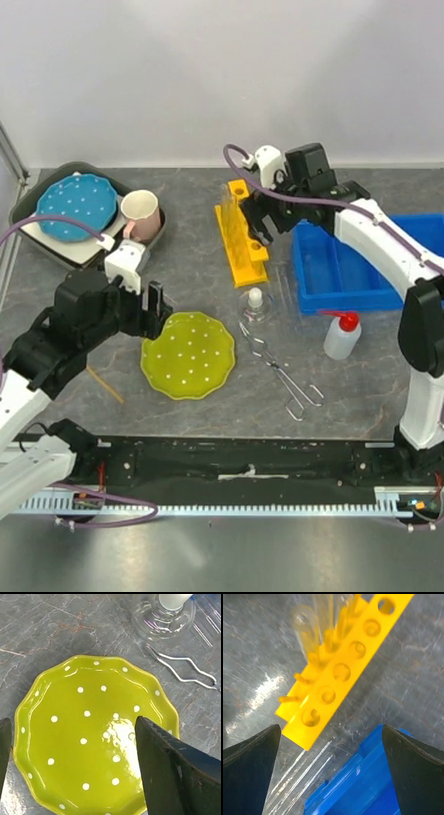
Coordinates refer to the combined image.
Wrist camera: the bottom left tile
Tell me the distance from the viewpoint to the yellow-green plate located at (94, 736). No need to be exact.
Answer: The depth is 34 cm.
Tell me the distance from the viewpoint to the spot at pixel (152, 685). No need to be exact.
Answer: The depth is 36 cm.
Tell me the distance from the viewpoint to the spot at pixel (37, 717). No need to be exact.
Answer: The depth is 33 cm.
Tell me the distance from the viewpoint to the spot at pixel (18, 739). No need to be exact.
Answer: The depth is 31 cm.
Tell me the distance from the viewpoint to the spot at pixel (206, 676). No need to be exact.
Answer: The depth is 40 cm.
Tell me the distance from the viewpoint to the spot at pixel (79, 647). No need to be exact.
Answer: The depth is 36 cm.
